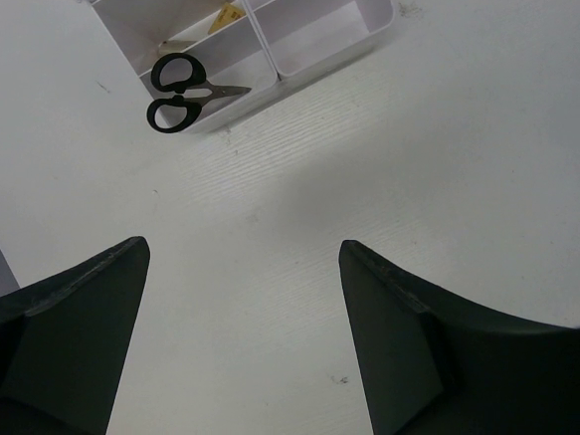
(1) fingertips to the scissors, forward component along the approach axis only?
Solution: 17.1 centimetres
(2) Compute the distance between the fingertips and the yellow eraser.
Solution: 27.1 centimetres
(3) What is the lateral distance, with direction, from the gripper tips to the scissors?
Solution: left: 4.5 centimetres
